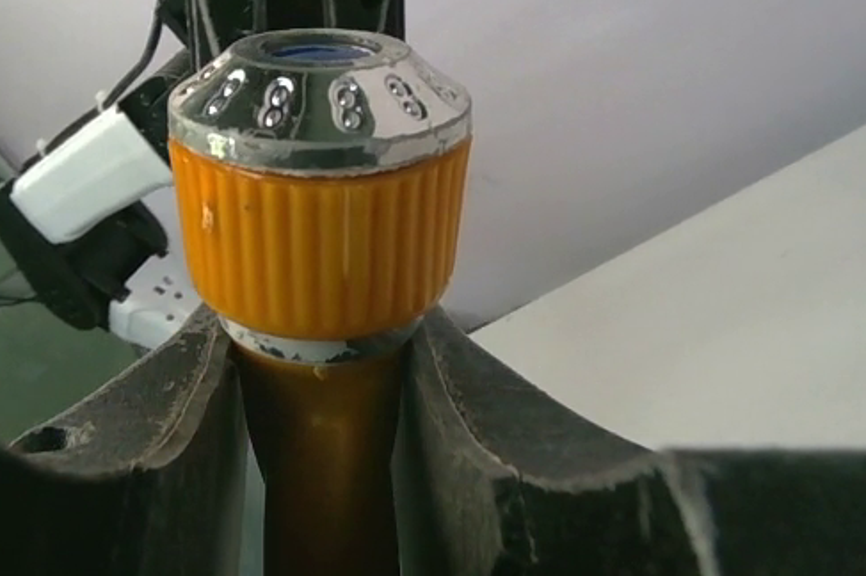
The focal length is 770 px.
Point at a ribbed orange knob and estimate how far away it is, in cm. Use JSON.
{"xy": [322, 253], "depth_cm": 9.1}
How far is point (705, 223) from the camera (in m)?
0.74
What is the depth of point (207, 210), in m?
0.09
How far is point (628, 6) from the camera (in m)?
0.74
